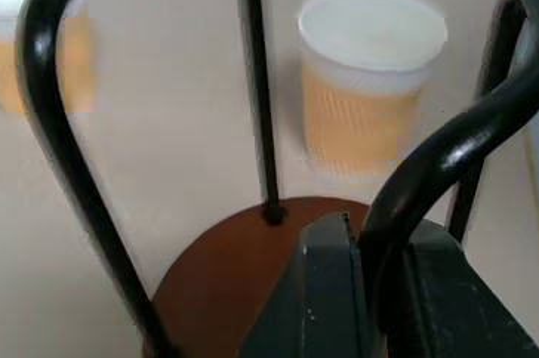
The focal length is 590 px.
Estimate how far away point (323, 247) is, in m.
0.078
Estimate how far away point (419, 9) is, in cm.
31.5
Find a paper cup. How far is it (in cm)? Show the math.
Location: (372, 39)
Endpoints: (302, 79), (425, 79)
Size in pixels = 425 - 302 = 123 px
Real size ~ 6.2 cm
Depth = focal length * real size / size in pixels = 590 * 6.2 / 123 = 29.7 cm
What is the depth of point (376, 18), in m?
0.315
